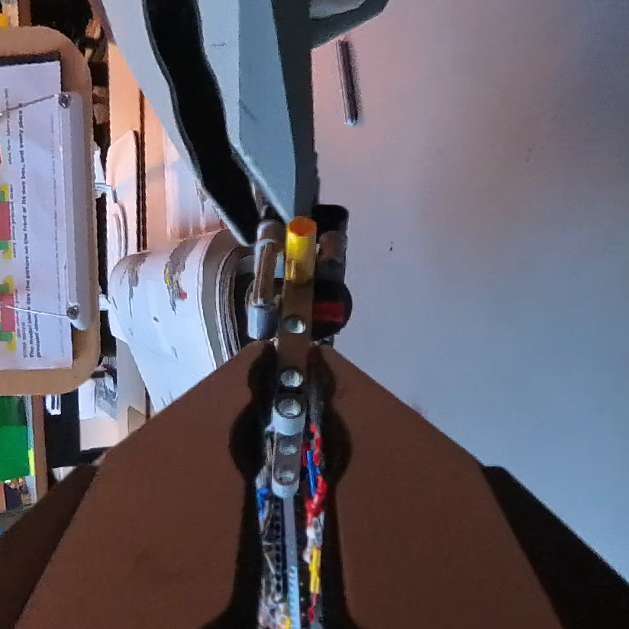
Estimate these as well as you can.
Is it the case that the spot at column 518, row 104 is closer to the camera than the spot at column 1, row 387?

yes

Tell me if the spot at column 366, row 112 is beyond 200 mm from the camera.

yes

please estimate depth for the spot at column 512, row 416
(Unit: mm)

199

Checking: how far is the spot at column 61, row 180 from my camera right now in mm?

591

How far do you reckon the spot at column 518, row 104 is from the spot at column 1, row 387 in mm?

543

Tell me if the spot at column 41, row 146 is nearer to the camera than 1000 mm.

yes

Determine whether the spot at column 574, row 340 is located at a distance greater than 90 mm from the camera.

yes

